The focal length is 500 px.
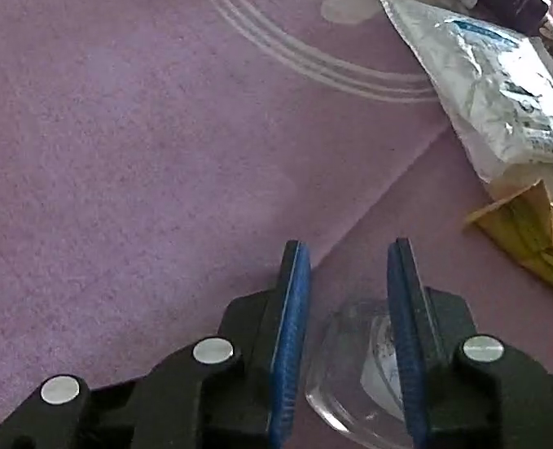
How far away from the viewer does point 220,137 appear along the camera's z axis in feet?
0.463

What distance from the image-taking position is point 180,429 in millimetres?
69

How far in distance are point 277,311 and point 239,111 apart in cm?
7.2

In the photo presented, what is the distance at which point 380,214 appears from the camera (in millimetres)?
149

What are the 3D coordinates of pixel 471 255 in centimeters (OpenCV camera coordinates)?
(6.2, 1.1, 15.4)

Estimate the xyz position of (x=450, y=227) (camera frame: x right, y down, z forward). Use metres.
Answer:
(0.056, 0.002, 0.156)

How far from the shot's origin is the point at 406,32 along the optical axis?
17.4 cm

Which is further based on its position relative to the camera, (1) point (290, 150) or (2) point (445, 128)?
(2) point (445, 128)

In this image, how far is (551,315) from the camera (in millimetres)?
155

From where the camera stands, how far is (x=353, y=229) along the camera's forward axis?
0.144 metres

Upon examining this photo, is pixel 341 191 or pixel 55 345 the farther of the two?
pixel 341 191

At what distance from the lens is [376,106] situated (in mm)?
168

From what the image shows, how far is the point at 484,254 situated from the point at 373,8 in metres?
0.111

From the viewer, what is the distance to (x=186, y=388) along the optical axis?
7.7 cm

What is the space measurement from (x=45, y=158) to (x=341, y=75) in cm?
10.3

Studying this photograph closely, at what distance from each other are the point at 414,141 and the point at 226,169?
0.069 metres

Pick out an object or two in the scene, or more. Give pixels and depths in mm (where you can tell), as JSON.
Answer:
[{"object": "round purple table", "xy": [34, 120], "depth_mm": 122}, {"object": "clear plastic cup", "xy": [353, 373]}]
